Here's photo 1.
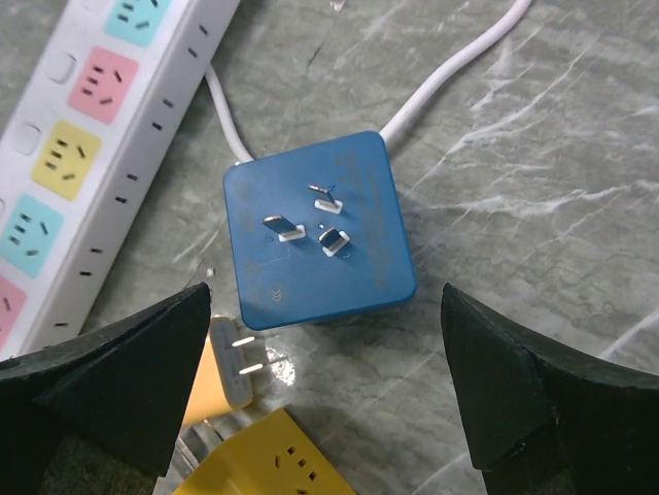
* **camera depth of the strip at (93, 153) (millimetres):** 198
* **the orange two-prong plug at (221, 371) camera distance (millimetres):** 173
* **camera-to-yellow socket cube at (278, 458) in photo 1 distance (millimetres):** 152
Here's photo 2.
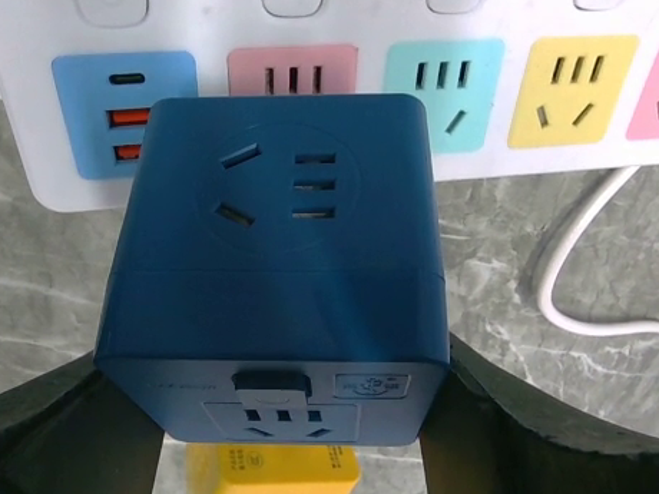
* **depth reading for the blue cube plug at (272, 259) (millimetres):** 99
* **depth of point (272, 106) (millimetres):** 119
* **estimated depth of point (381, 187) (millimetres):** 107
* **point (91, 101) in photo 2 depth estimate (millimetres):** 139
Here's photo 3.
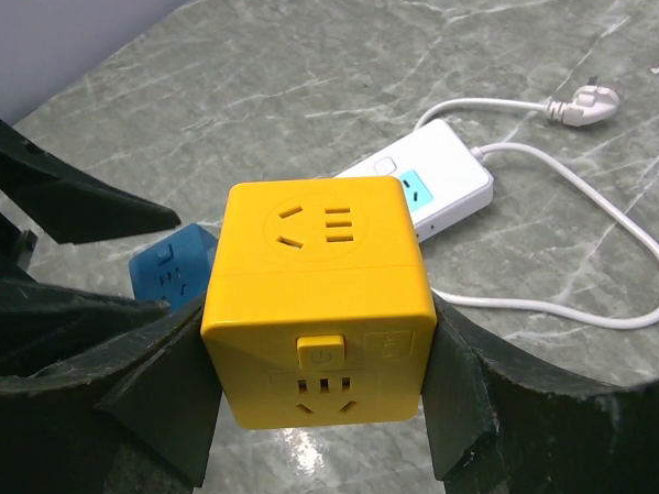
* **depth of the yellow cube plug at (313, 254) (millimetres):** 119
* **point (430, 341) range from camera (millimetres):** 112
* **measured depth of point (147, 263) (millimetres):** 303
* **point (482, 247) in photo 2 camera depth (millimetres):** 249
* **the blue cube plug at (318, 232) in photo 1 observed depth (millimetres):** 135
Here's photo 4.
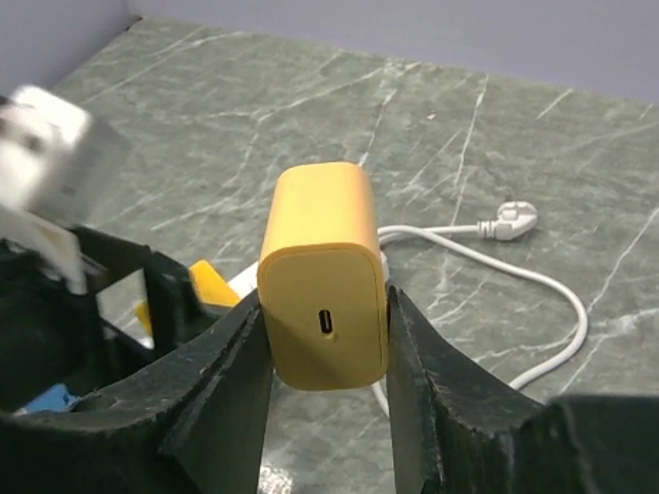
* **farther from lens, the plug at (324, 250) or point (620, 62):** point (620, 62)
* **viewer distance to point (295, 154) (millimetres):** 597
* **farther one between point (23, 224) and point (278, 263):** point (23, 224)
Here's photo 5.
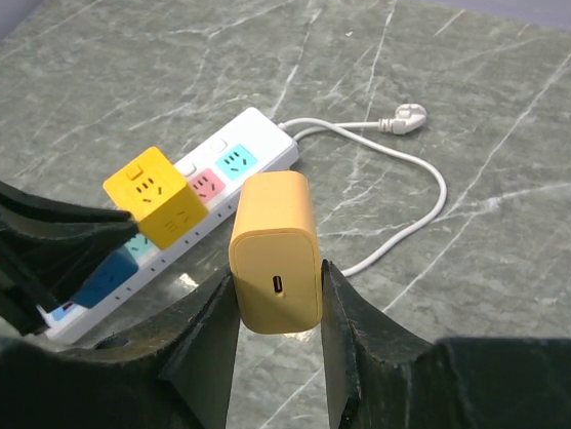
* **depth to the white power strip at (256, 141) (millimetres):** 430
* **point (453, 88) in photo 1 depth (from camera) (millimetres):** 195
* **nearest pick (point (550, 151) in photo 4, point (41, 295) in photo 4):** point (41, 295) in photo 4
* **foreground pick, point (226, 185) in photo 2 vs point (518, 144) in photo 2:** point (226, 185) in photo 2
